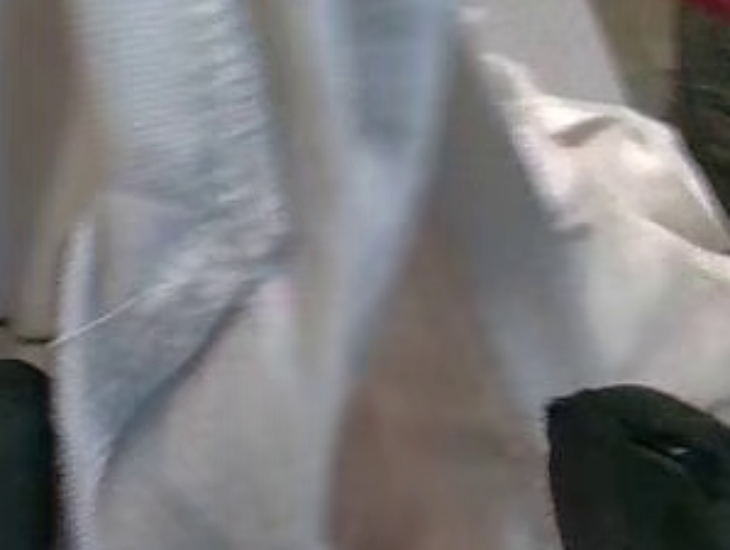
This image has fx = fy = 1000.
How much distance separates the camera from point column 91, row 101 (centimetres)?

That's 8.8 cm.

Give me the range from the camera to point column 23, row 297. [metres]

It's 0.099 m away.

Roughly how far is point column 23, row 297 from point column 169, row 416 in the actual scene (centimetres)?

Around 2.2 cm.

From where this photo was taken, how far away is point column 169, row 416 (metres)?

That's 0.091 m.

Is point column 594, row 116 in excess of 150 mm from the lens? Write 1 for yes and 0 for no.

1

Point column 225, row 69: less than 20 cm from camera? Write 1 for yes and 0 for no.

1

